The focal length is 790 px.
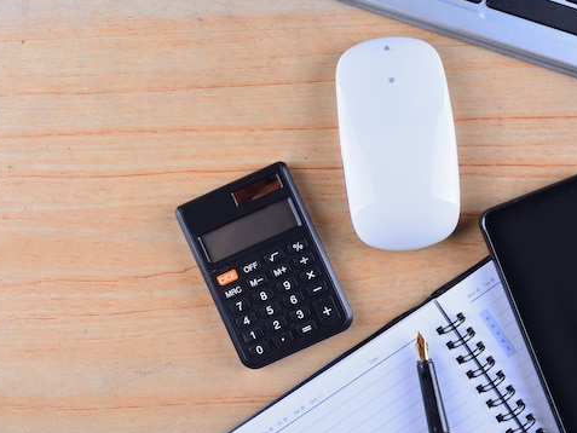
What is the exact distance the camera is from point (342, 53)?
1.87ft

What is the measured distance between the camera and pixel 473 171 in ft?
1.88

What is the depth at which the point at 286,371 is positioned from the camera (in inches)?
22.6

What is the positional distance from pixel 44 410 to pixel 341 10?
366 millimetres

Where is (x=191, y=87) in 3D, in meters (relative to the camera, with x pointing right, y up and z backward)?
(-0.07, 0.09, -0.58)

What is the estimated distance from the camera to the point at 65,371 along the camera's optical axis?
0.58 metres

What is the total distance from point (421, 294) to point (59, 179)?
0.28 meters

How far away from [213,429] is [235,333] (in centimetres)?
8

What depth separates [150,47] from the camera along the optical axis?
577 millimetres

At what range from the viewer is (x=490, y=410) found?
57 centimetres

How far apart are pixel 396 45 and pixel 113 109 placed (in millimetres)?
211

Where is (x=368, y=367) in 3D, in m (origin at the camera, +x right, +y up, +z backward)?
(0.06, -0.11, -0.57)

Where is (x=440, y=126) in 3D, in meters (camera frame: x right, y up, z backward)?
(0.10, 0.06, -0.54)

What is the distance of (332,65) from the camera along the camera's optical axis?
0.58 metres

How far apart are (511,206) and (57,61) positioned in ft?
1.13

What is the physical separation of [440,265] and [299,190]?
0.12 metres

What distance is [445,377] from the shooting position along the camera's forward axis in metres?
0.57

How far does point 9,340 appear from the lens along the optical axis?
1.89ft
